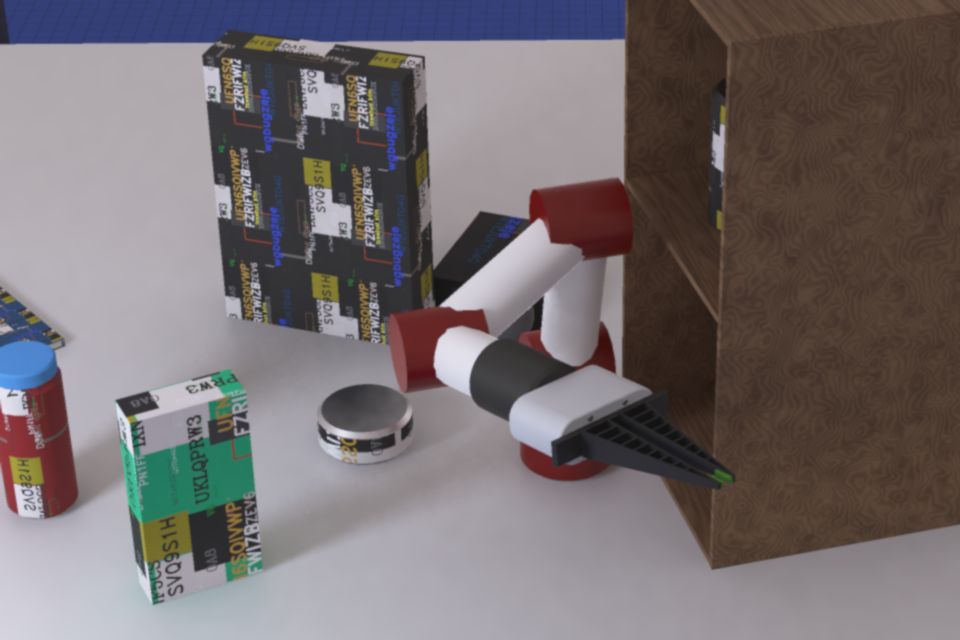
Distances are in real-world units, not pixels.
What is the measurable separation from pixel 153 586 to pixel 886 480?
23.85 inches

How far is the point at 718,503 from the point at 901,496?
0.535 feet

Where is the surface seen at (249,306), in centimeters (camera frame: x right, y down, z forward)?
(-22.4, -1.3, 224.5)

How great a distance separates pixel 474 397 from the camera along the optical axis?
176.6cm

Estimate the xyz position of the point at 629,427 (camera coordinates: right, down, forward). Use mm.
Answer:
(109, 78, 1679)

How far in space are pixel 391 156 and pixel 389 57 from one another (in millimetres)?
90

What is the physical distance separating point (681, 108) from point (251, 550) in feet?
1.695

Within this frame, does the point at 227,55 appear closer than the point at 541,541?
No

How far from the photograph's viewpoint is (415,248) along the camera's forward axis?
2.159m

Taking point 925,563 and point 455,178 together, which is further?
point 455,178

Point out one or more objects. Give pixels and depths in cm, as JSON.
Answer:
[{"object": "box", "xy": [320, 183], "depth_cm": 214.1}, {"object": "jar", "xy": [35, 432], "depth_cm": 193.5}]

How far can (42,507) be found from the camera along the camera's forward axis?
6.480ft

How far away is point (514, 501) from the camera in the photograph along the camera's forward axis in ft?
6.540

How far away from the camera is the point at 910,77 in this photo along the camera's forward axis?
5.605ft

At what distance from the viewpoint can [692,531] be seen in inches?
76.64

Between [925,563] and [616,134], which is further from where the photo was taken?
[616,134]

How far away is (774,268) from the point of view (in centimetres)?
176.6

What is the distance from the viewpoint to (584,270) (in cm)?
188.3
